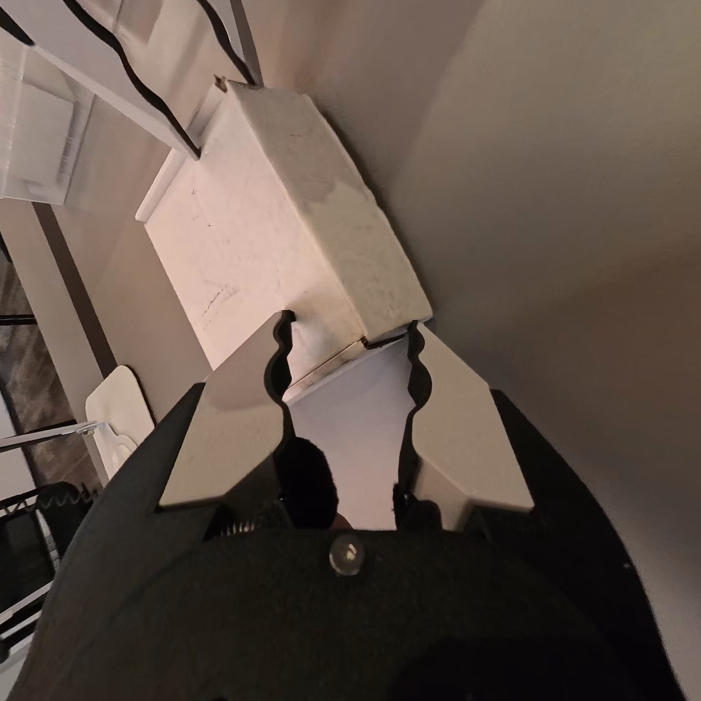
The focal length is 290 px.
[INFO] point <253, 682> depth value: 3.7 cm
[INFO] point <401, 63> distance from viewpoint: 15.2 cm
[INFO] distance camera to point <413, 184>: 15.8 cm
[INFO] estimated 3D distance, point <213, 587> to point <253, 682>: 1.3 cm
